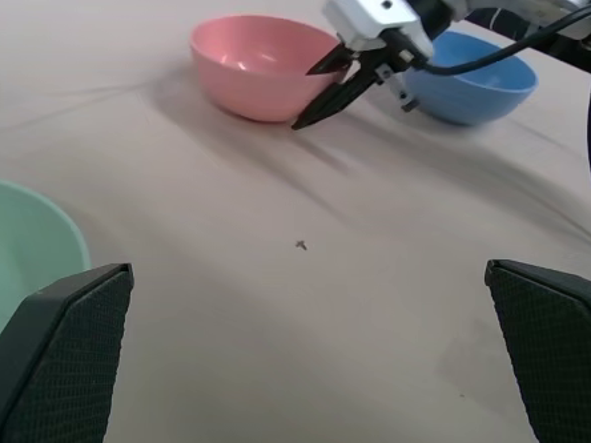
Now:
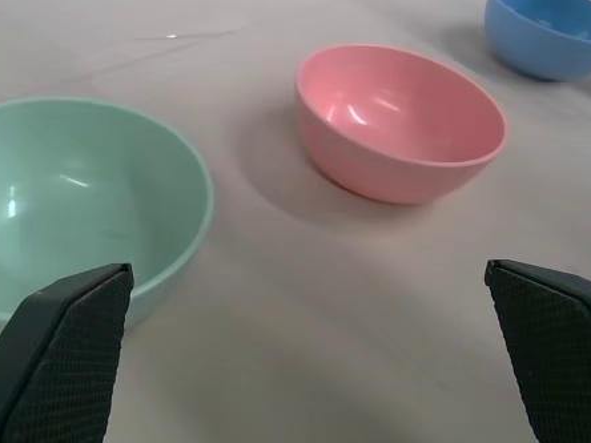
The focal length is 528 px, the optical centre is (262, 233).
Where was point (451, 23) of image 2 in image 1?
hidden
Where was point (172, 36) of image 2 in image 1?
[73, 94]
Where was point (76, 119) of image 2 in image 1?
out of view
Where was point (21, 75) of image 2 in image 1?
out of view
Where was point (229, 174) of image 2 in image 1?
[124, 244]
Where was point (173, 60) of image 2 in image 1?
[76, 118]
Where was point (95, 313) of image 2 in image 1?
on the gripper
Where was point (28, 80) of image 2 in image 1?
out of view
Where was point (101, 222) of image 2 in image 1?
out of view
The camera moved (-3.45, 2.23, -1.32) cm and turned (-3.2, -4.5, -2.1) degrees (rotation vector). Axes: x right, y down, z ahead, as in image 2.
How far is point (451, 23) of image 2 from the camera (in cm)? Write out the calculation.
Same point in image 1: hidden, so can't triangulate
Depth ~ 55.4 cm
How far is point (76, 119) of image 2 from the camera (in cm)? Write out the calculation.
Same point in image 1: out of view, so can't triangulate
Depth ~ 26.6 cm
